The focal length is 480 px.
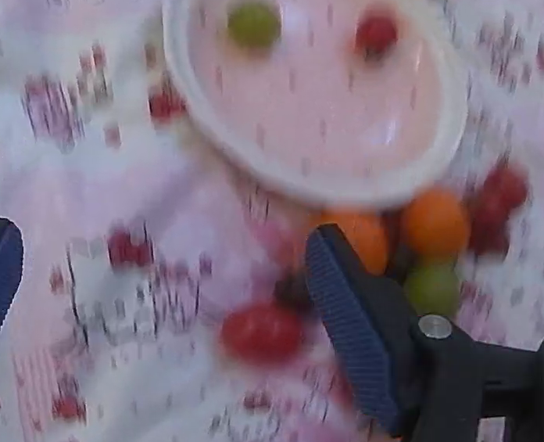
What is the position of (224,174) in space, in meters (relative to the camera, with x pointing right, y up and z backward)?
(-0.023, 0.023, -0.238)

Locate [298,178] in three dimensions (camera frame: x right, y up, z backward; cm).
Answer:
(1.4, 2.1, -24.3)

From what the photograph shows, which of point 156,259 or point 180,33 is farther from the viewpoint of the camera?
point 180,33

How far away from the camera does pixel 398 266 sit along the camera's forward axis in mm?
242

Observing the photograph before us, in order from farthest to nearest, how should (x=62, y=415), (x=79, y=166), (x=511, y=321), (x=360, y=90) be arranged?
(x=360, y=90)
(x=511, y=321)
(x=79, y=166)
(x=62, y=415)

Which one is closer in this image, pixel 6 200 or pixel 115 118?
pixel 6 200

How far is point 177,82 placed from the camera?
0.226 m

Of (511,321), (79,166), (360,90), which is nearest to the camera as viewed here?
(79,166)

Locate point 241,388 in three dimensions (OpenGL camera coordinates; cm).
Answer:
(-1.1, -7.7, -21.1)

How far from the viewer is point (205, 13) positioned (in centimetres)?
26.4

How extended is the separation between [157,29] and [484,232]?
0.721ft

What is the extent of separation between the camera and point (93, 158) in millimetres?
219

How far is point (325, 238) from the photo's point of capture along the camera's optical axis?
0.115 metres

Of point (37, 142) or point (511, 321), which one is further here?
point (511, 321)

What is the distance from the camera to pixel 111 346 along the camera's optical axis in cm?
19.7

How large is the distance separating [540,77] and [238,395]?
326 millimetres

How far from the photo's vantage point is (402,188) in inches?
10.06

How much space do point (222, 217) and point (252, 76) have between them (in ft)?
0.303

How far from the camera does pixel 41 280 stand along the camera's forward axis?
18.8 cm

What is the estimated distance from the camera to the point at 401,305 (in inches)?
3.67

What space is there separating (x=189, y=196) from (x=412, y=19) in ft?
0.671

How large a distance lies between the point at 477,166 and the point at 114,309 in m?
0.236

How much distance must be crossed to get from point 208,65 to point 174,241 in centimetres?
10.4
